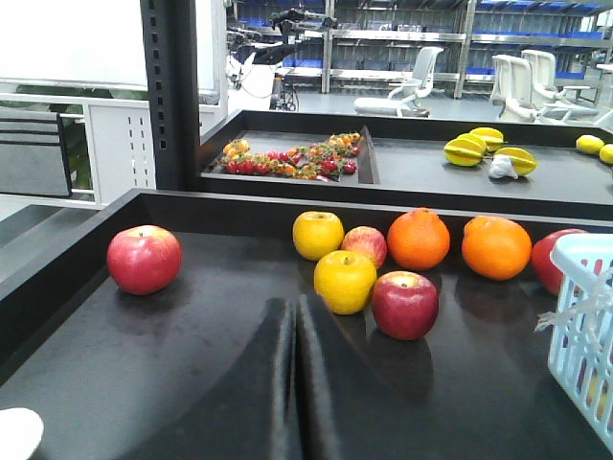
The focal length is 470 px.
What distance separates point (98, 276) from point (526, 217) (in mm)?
677

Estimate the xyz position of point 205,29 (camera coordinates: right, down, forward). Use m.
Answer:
(-0.266, -0.536, 1.402)

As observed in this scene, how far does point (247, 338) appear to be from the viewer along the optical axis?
0.570m

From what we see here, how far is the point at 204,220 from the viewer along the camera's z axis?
839 mm

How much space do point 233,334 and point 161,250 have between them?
149mm

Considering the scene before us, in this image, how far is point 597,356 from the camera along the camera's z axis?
16.96 inches

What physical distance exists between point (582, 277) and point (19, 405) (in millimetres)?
538

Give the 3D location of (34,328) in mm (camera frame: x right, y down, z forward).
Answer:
(-302, 136, 555)

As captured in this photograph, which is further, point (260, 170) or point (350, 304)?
point (260, 170)

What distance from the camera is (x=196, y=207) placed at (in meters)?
0.831

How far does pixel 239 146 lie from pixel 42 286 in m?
0.778

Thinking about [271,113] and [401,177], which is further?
[271,113]

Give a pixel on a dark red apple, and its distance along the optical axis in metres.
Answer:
(404,305), 0.551 metres

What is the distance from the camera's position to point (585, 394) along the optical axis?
17.80 inches

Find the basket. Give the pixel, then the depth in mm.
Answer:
(590, 316), 427 mm

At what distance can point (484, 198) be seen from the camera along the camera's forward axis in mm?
880

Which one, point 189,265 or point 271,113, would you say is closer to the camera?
point 189,265

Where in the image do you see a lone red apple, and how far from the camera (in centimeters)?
[145,259], 61.1 centimeters

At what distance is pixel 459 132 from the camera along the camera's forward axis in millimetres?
1540

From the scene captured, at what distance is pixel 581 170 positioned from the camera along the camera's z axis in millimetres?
1309
